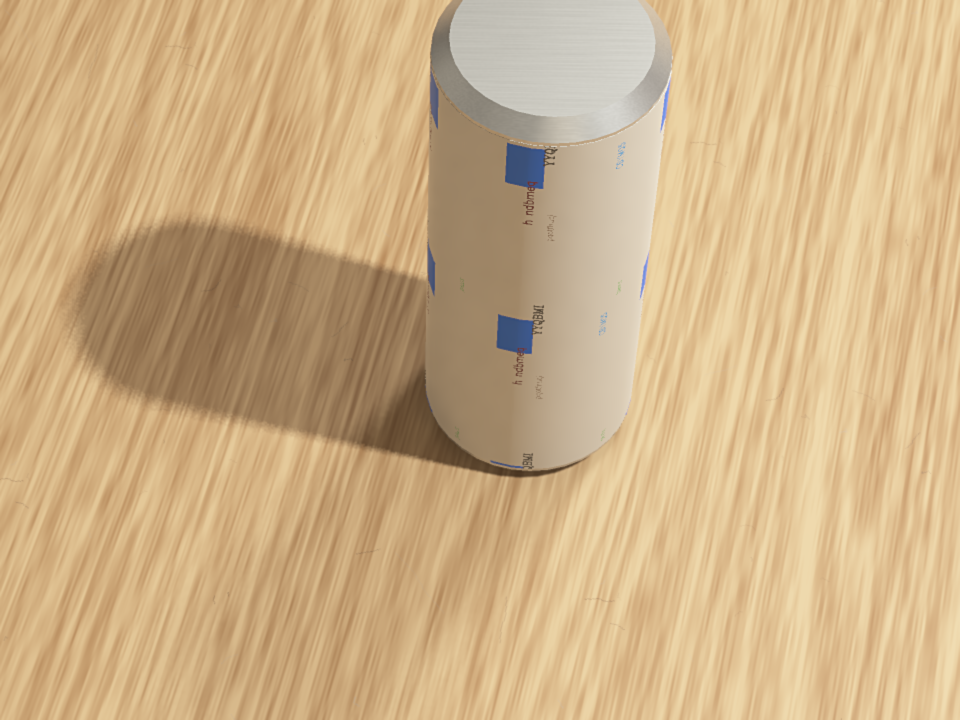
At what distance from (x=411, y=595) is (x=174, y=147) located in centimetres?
15.8

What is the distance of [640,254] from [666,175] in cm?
11.7

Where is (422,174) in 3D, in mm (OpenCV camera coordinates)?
(-16, -51, 728)

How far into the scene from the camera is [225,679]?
0.63 metres

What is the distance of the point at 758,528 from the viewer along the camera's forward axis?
66.3 cm

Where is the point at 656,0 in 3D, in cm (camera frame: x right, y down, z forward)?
(5.1, -10.4, 76.9)

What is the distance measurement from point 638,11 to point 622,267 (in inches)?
2.46

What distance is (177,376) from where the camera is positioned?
27.01 inches

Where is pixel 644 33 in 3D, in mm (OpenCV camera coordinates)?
(36, -71, 579)

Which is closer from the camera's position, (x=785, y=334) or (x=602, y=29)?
(x=602, y=29)

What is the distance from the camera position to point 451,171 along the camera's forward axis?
0.59m

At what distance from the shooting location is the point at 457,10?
581 mm

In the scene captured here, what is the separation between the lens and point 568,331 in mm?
621

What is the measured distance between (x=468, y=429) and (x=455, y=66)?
0.12 metres

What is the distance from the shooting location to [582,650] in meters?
0.64

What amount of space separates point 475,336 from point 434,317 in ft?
0.06

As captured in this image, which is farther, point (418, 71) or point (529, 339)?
point (418, 71)

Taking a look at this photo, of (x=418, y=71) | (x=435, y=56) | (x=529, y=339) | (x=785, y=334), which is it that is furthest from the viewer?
(x=418, y=71)

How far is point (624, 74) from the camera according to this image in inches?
22.50

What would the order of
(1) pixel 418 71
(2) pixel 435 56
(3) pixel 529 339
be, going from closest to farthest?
1. (2) pixel 435 56
2. (3) pixel 529 339
3. (1) pixel 418 71

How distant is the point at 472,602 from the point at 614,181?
123 mm

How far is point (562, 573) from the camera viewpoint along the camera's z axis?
2.145ft
